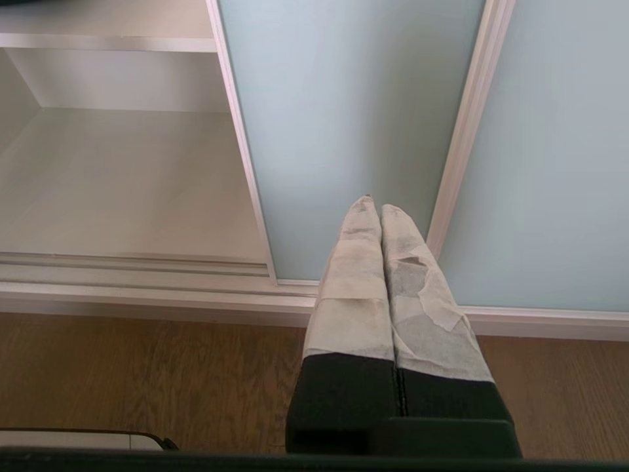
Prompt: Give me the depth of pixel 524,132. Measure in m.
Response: 0.457

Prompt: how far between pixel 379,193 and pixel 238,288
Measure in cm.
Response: 36.6

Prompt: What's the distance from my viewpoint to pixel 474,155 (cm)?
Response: 48.6

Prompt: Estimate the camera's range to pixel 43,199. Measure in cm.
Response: 97.8

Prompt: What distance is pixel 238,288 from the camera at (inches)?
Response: 32.3

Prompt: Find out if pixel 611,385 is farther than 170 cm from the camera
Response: No.

